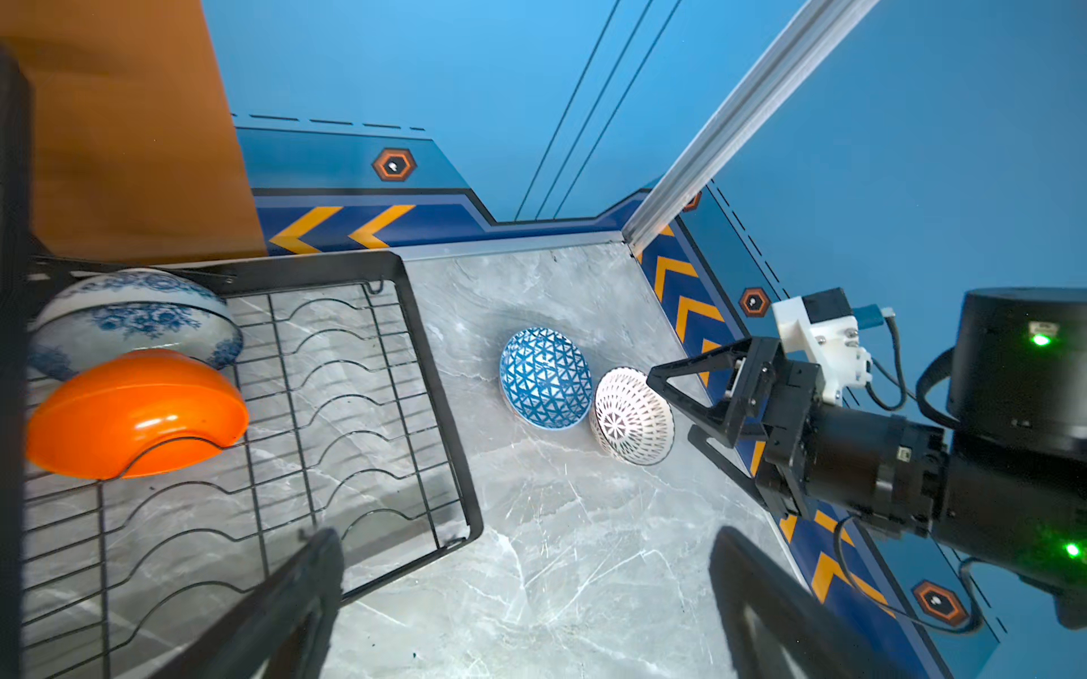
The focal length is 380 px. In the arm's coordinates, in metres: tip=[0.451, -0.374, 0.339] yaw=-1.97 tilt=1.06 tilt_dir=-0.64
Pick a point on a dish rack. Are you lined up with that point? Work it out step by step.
Dish rack: at (149, 553)
Going straight down, the gripper lands at: (386, 575)
Gap right in the picture ≈ -0.175 m
Gap up in the picture ≈ 0.014 m
Picture right, in the arm's axes = (cos(yaw), sin(yaw)) = (cos(-1.97), sin(-1.97)) = (-0.389, -0.921)
Picture up, in the arm's axes = (-sin(yaw), cos(yaw)) = (0.921, -0.389)
Move = gap right × picture right + gap up × picture up = -0.175 × (-0.389, -0.921) + 0.014 × (0.921, -0.389) = (0.081, 0.156) m
Target = tip + move = (0.451, -0.374) + (0.081, 0.156) = (0.532, -0.218) m
Distance to move = √(0.081² + 0.156²) = 0.176 m
Lined up (within 0.02 m)? 0.176 ≥ 0.02, so no
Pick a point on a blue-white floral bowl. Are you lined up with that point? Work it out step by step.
Blue-white floral bowl: at (545, 378)
Going straight down, the gripper lands at: (386, 575)
Gap right in the picture ≈ 0.154 m
Gap up in the picture ≈ 0.201 m
Picture right, in the arm's axes = (cos(yaw), sin(yaw)) = (cos(-1.97), sin(-1.97)) = (-0.389, -0.921)
Picture up, in the arm's axes = (-sin(yaw), cos(yaw)) = (0.921, -0.389)
Move = gap right × picture right + gap up × picture up = 0.154 × (-0.389, -0.921) + 0.201 × (0.921, -0.389) = (0.125, -0.220) m
Target = tip + move = (0.451, -0.374) + (0.125, -0.220) = (0.576, -0.594) m
Distance to move = √(0.125² + (-0.220)²) = 0.253 m
Lined up (within 0.02 m)? 0.253 ≥ 0.02, so no
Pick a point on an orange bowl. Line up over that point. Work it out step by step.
Orange bowl: at (145, 404)
Going straight down, the gripper lands at: (386, 575)
Gap right in the picture ≈ -0.196 m
Gap up in the picture ≈ 0.102 m
Picture right, in the arm's axes = (cos(yaw), sin(yaw)) = (cos(-1.97), sin(-1.97)) = (-0.389, -0.921)
Picture up, in the arm's axes = (-sin(yaw), cos(yaw)) = (0.921, -0.389)
Move = gap right × picture right + gap up × picture up = -0.196 × (-0.389, -0.921) + 0.102 × (0.921, -0.389) = (0.170, 0.141) m
Target = tip + move = (0.451, -0.374) + (0.170, 0.141) = (0.621, -0.233) m
Distance to move = √(0.170² + 0.141²) = 0.221 m
Already lined up (within 0.02 m)? 0.221 ≥ 0.02, so no
